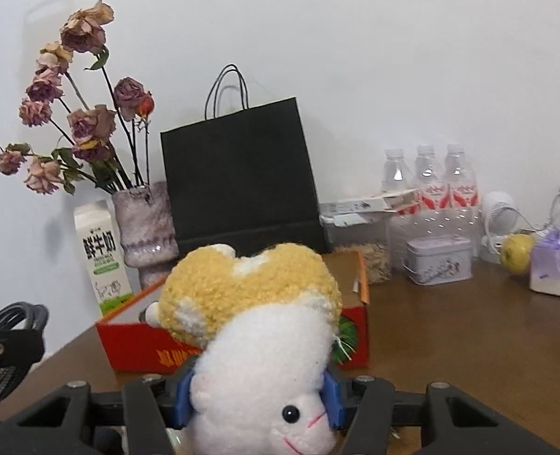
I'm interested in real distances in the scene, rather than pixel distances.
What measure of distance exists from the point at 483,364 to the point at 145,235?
557mm

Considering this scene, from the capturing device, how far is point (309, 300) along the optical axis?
13.8 centimetres

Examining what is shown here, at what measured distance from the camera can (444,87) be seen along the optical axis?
595 mm

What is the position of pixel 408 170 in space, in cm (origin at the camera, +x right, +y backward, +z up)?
(24.1, -62.0, 11.2)

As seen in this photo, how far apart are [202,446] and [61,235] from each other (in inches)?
34.16

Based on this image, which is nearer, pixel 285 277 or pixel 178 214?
pixel 285 277

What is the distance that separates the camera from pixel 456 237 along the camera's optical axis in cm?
54.0

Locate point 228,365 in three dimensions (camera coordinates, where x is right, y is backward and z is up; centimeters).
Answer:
(-1.7, -10.8, -4.6)

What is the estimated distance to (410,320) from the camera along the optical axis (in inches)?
16.17

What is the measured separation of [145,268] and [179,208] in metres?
0.134

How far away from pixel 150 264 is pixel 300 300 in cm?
52.7

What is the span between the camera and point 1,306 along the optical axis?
84.7 centimetres

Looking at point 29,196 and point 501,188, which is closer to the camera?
point 501,188

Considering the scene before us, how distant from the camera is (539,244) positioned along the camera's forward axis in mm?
395

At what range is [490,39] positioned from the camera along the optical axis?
0.556m

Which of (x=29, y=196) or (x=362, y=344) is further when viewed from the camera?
(x=29, y=196)

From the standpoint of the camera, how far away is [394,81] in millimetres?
609

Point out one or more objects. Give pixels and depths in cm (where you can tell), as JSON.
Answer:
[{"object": "box", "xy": [146, 348], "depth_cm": 36.7}, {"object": "apple", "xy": [516, 248], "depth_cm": 45.5}, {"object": "cable", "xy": [3, 384]}, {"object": "tin", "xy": [439, 258], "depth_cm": 51.4}]
